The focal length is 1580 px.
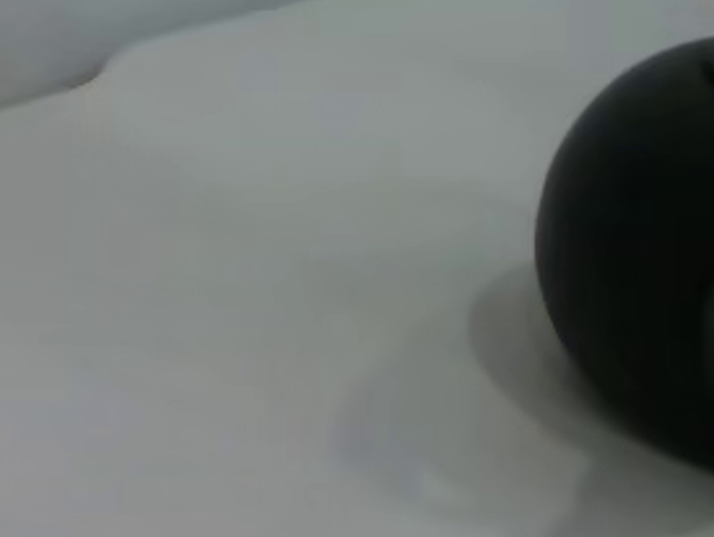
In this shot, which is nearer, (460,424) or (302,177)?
(460,424)

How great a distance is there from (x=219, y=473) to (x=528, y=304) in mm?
129

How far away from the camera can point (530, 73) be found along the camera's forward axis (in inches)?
24.92

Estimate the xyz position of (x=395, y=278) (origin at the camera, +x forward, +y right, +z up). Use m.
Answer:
(0.449, 0.011, -0.003)

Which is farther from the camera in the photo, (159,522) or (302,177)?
(302,177)

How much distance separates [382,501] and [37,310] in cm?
11.3

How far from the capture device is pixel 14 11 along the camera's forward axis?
55.6cm

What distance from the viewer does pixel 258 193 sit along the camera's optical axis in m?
0.49

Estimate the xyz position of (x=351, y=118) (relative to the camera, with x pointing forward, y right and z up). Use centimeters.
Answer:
(56.3, -0.2, 5.4)

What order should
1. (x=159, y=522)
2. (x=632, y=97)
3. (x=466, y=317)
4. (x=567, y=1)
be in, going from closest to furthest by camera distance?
(x=159, y=522) < (x=632, y=97) < (x=466, y=317) < (x=567, y=1)

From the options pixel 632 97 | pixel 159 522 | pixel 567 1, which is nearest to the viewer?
pixel 159 522

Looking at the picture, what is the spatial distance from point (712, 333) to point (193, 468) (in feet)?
0.37

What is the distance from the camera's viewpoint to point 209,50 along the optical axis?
0.61 metres

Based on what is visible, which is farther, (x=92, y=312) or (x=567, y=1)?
(x=567, y=1)

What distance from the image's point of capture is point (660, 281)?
0.35 meters

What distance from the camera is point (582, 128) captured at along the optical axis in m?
0.39

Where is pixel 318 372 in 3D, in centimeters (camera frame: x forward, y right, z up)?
(39.5, -1.0, -2.6)

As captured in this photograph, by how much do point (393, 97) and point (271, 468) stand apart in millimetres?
260

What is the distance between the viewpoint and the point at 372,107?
0.58 metres

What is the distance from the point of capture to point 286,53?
0.62 meters

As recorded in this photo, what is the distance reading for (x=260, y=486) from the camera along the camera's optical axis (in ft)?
1.14

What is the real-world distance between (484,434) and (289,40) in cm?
29.6

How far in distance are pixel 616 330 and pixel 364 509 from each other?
7.0 centimetres
